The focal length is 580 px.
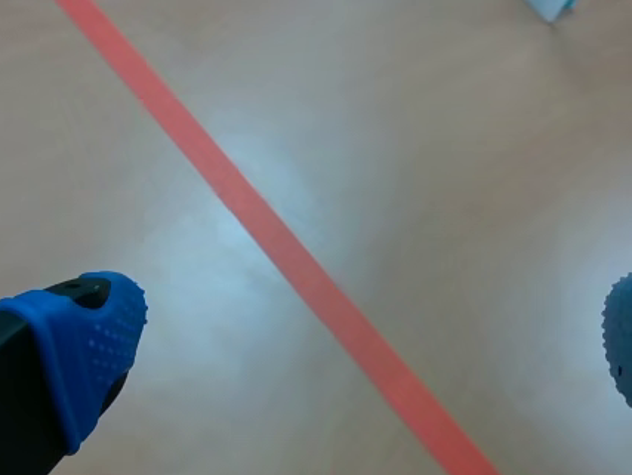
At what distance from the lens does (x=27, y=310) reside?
0.282 ft

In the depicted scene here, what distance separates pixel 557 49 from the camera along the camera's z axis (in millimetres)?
419

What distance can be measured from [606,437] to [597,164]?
0.575ft

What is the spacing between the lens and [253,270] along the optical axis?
0.981 ft

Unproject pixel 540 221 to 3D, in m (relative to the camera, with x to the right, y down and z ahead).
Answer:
(0.133, -0.009, 0.341)

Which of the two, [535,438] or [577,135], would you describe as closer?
[535,438]

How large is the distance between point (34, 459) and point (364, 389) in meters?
0.204

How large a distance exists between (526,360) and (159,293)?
18.9 centimetres

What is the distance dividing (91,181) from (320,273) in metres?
0.130

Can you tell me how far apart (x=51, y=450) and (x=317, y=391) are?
0.624 ft

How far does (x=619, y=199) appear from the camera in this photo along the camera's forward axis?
0.359m

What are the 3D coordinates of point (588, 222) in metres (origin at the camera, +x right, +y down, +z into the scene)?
(0.164, -0.009, 0.346)

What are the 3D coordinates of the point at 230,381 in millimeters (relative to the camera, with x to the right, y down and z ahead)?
(-40, 67, 269)

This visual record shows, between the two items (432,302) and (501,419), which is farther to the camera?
(432,302)

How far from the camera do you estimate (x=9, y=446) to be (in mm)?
81

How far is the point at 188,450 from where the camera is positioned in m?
0.250

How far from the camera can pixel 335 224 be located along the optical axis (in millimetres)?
320

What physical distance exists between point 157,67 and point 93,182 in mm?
89

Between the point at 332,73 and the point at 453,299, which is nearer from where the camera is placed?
the point at 453,299

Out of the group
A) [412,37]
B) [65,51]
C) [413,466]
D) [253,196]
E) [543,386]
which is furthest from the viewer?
[412,37]

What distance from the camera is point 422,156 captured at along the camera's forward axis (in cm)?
35.2

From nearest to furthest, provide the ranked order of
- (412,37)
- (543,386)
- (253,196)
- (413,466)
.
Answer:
(413,466) → (543,386) → (253,196) → (412,37)

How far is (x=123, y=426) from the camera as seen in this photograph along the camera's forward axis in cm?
25.1
